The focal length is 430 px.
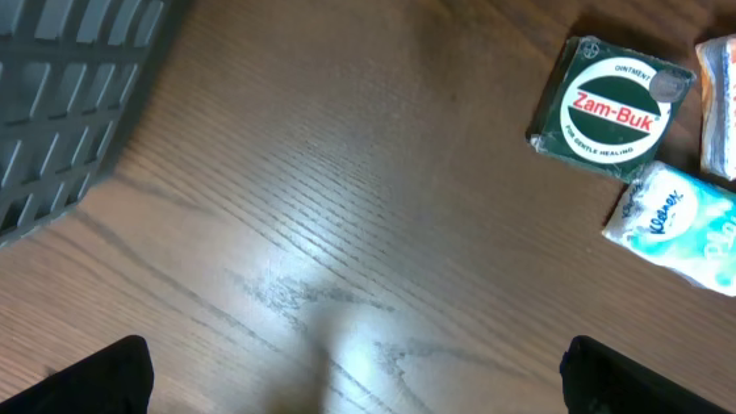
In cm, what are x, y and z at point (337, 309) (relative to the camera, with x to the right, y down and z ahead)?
(-2.3, 7.4, 30.8)

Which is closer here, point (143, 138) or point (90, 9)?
point (90, 9)

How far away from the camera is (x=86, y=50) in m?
0.182

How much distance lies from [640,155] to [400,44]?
0.489 ft

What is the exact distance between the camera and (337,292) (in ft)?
0.998

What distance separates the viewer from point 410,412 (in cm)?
32.3

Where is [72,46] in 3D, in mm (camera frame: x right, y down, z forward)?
(-123, -67, 172)

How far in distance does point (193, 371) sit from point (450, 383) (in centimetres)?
20.1

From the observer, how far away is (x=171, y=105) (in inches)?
11.13

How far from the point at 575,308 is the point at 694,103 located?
14.2 cm

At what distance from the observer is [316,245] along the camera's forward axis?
29.7cm

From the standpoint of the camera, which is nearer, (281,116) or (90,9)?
(90,9)

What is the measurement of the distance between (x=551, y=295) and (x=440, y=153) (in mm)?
122

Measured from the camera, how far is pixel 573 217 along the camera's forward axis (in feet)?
0.901

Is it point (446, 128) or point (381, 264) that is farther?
point (381, 264)

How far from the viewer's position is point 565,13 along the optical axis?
247 millimetres

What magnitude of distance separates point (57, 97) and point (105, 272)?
0.183 m

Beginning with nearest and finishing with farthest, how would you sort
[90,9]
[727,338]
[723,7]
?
[90,9], [723,7], [727,338]

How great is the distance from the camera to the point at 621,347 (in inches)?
11.52

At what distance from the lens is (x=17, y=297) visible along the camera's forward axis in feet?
1.100

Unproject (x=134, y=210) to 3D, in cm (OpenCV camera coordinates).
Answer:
(-17.1, 0.3, 30.5)

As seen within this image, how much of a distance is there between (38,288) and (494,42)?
0.385 meters

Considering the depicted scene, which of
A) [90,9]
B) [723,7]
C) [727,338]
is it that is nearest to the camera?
[90,9]
